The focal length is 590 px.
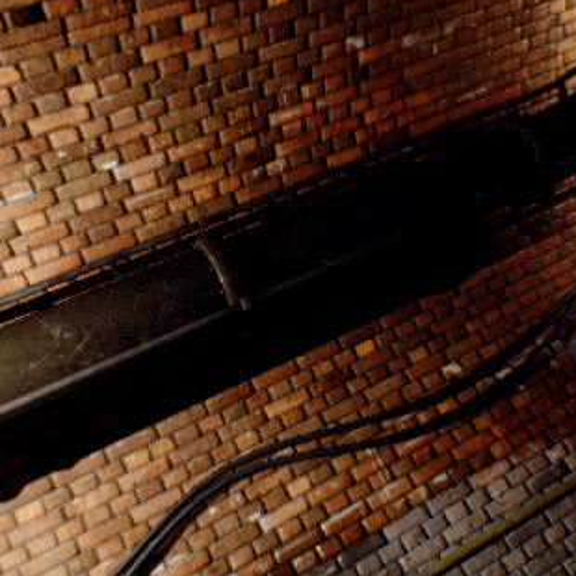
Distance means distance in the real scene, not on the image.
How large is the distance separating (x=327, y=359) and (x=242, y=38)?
1966 mm

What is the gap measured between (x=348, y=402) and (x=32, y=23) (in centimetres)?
268

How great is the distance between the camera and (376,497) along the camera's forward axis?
11.8 ft

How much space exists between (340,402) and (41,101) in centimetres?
241

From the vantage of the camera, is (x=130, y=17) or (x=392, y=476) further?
(x=392, y=476)

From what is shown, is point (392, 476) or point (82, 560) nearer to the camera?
point (82, 560)

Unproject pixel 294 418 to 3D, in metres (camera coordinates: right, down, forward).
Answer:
(0.03, 0.80, 3.67)

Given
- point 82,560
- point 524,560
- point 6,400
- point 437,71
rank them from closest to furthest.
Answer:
point 6,400, point 82,560, point 524,560, point 437,71

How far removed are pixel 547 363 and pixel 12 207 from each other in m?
3.46

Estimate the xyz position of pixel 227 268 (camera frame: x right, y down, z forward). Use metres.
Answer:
(-0.30, -0.10, 2.89)

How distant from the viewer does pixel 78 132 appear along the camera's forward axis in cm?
296

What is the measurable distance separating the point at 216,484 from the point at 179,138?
77.4 inches

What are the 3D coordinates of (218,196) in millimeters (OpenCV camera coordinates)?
(-416, -543, 3472)

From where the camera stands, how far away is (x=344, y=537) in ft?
11.4

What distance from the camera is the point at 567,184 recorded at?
4447 millimetres

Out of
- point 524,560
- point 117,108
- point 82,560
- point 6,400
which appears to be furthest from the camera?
point 524,560

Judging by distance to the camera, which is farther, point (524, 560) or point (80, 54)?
point (524, 560)

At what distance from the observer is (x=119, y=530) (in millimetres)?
3312

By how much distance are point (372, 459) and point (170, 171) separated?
6.89 ft

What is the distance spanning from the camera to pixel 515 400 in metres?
3.95

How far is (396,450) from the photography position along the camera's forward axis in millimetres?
3714

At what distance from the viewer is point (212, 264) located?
2936mm

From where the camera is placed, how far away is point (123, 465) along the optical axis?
340cm
